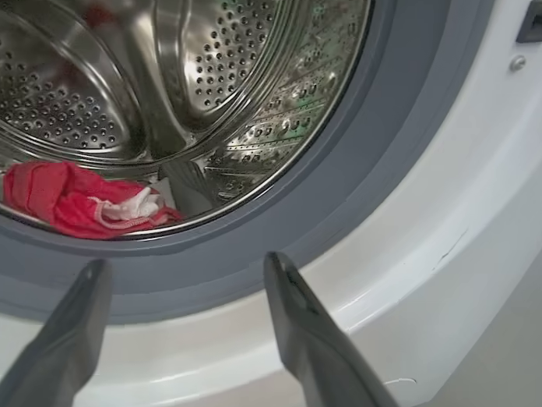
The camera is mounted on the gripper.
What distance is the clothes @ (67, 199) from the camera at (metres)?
Roughly 0.246 metres

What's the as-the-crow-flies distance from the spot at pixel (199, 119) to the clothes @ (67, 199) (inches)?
Roughly 10.2 inches

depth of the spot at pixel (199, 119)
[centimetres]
Roughly 47.8 centimetres

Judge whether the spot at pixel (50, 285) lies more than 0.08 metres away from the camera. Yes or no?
Yes

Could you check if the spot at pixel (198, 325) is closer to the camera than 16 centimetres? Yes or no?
No

